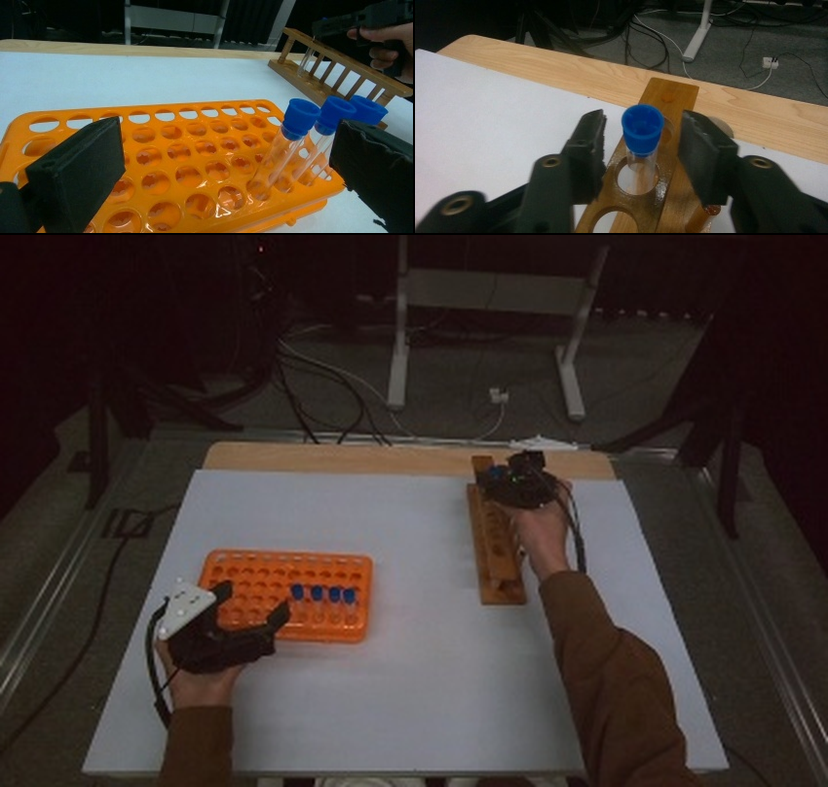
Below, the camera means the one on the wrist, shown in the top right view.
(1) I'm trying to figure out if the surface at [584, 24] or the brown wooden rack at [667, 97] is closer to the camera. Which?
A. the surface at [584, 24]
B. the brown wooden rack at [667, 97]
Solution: B.
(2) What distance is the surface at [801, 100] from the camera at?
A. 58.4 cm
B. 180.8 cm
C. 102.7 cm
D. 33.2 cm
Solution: C.
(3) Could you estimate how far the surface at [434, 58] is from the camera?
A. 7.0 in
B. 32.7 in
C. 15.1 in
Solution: C.
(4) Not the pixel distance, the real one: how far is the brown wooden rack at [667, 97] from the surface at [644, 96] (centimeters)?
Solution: 1.6 cm
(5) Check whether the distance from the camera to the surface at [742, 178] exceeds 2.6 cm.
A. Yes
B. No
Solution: A.
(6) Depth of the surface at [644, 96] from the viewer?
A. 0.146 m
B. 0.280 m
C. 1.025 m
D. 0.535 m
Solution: A.
